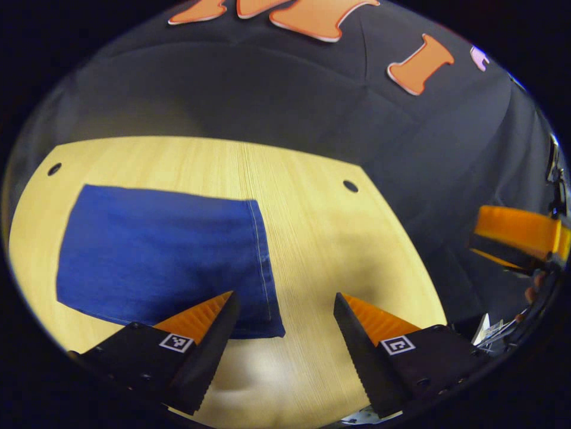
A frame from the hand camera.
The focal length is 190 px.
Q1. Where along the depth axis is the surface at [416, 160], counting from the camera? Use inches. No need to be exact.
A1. 24in

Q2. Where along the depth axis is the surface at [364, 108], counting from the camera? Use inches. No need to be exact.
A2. 16in

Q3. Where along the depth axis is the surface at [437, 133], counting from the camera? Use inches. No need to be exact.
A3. 19in

